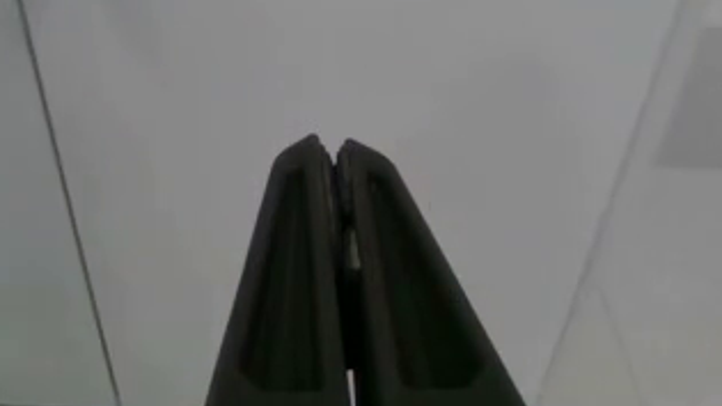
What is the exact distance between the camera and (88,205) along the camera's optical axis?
53.5 centimetres

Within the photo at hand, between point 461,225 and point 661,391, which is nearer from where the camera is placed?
point 461,225

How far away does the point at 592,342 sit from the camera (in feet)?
3.089

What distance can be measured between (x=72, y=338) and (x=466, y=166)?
39.0cm

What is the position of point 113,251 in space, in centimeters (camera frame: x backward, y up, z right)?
(-56.7, -3.9, -19.6)

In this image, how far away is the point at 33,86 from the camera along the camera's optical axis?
18.44 inches

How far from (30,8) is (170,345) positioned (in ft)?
1.114

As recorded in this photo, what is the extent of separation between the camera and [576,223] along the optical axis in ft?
1.843

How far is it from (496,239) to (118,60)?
304mm

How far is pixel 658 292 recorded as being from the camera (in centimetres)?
100.0

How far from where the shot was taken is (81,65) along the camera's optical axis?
451 mm

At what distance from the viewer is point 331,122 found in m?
0.491

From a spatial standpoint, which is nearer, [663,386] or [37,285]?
[37,285]

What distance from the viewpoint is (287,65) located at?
18.06 inches

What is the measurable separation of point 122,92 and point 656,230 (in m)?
0.828

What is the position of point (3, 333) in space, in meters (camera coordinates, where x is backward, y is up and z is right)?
(-0.645, -0.120, -0.327)

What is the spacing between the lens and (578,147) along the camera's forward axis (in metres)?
0.517

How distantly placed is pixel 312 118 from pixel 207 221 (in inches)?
4.90

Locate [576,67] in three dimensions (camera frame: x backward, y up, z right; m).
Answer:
(-0.473, 0.084, 0.131)

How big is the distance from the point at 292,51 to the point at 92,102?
0.452 ft

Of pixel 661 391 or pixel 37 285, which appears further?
pixel 661 391
